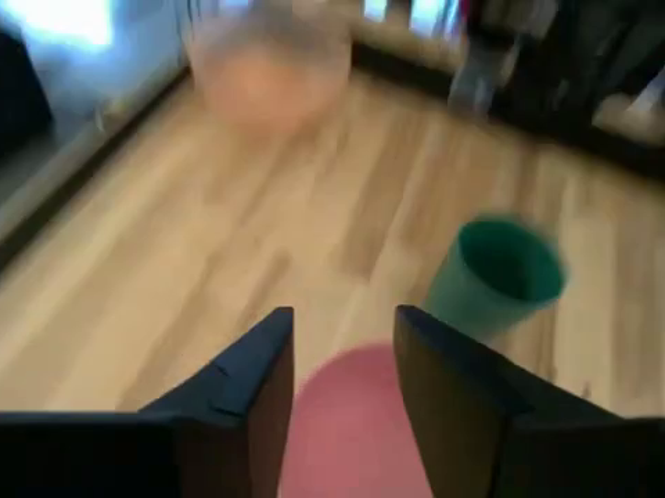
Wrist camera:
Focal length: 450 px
1. Can you tell how far point 201,134 is from the camera in meters?
Roughly 0.462 m.
2. how far away is point 24,65 from the camera in this shot
I need it in meters.
Around 1.235 m.
3. how far away is point 653,152 from the camera in this shot
I need it in meters.
0.547 m, roughly.
4. How far away does point 212,230 sit from the point where this was shot in meters?
0.401 m or so.
5. Say the depth of point 32,245. I need it in meters.
About 0.360 m from the camera.
6. what depth is point 265,278 at
I need it in meters.
It's 0.384 m away.
7. How far off is point 611,338 from whoever took this picture in meters?
Estimated at 0.415 m.
8. Point 212,230 from point 611,338, distance in meters?
About 0.369 m.
